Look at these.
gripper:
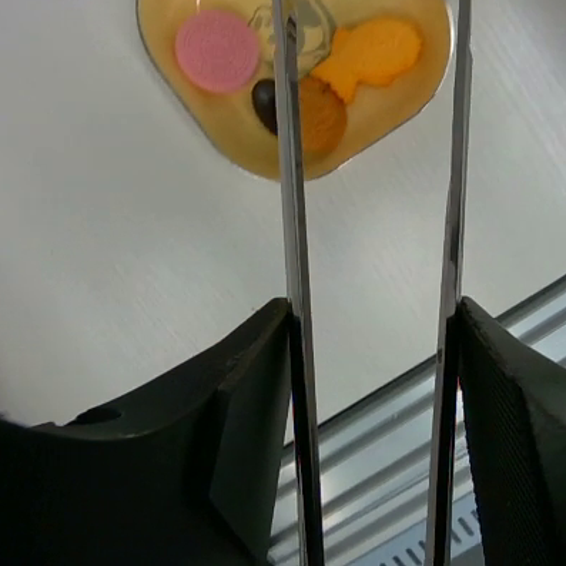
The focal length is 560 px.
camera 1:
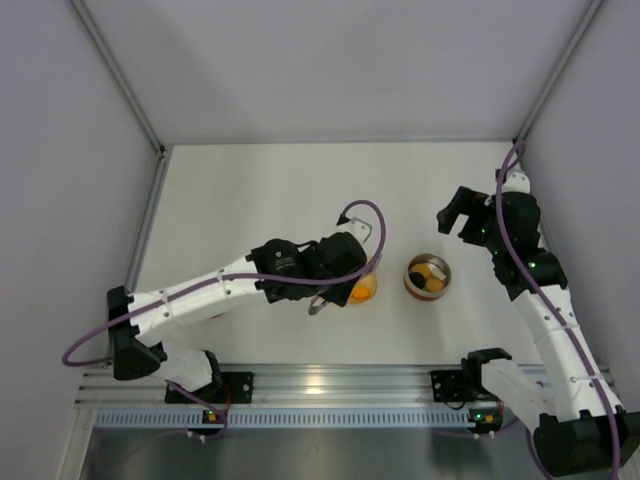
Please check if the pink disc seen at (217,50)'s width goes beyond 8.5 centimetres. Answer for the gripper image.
No.

